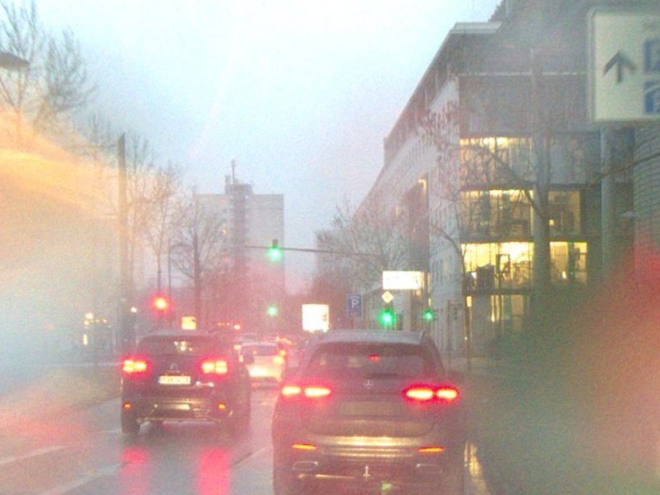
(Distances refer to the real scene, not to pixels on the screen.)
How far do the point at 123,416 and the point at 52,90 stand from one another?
1084cm

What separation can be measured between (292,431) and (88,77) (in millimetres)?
19549

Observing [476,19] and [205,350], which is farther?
[205,350]

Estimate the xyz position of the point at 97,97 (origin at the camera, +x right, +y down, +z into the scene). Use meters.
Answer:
(-5.26, -3.23, 31.29)

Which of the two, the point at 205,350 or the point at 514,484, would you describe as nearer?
the point at 514,484

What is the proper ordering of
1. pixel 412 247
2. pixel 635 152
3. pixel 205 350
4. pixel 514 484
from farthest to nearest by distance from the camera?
1. pixel 412 247
2. pixel 205 350
3. pixel 635 152
4. pixel 514 484

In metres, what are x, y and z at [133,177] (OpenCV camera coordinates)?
(-8.16, -2.79, 57.21)

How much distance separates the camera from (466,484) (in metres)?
12.1

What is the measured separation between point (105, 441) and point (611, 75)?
11.1 meters

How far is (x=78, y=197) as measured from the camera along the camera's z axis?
4404cm

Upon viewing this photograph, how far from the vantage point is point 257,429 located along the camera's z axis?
40.1 ft

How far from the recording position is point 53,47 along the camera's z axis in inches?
1165

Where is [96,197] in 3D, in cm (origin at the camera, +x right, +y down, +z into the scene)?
(-750, -152, 4411)

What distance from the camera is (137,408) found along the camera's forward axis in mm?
20964

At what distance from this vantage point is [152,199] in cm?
5691

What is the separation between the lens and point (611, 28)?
1238 centimetres

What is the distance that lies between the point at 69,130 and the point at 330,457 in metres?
21.6

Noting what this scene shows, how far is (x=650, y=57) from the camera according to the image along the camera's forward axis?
12.4 m

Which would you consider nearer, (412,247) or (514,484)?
(514,484)

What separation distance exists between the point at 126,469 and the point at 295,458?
9.37 metres

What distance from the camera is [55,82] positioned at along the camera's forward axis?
29.8 meters

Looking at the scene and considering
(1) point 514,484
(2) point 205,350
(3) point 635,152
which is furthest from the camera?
(2) point 205,350

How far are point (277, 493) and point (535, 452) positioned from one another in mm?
4117
